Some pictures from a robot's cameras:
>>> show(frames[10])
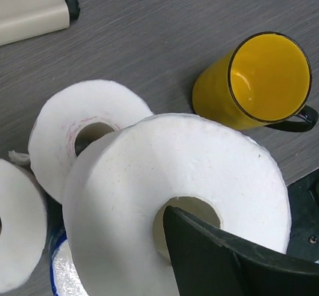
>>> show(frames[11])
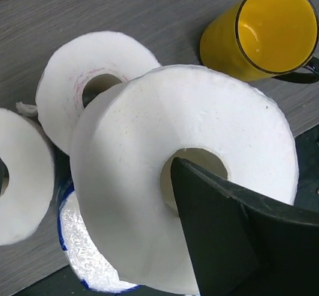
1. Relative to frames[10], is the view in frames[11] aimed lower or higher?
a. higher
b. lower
b.
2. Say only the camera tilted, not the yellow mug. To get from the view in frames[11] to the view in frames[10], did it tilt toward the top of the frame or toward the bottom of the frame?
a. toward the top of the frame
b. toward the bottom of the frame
a.
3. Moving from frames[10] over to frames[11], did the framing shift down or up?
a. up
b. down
b.
